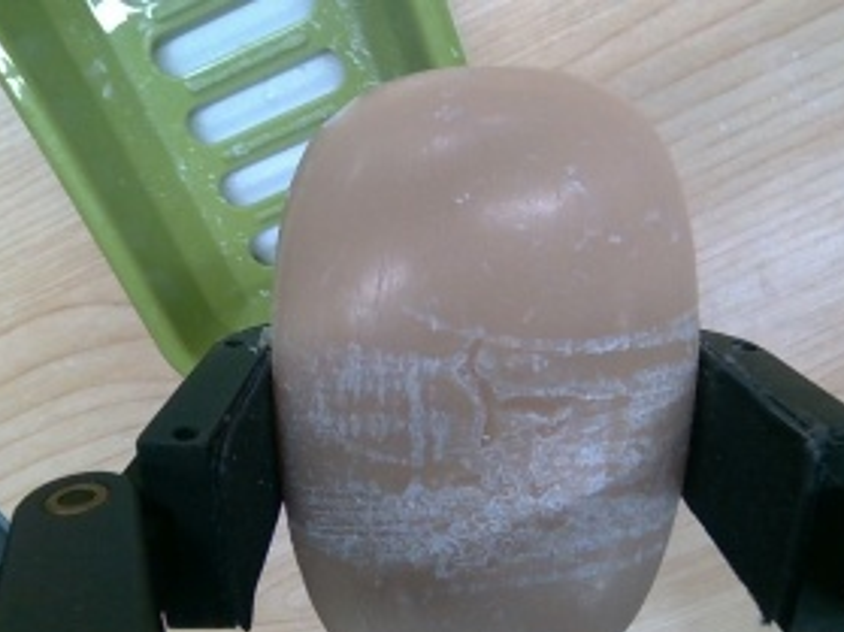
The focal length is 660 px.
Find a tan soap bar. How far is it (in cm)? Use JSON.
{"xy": [488, 328], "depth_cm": 6.5}
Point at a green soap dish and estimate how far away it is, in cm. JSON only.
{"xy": [176, 95], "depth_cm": 16.6}
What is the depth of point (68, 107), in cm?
14.9
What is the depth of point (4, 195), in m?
0.183
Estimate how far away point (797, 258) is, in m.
0.193
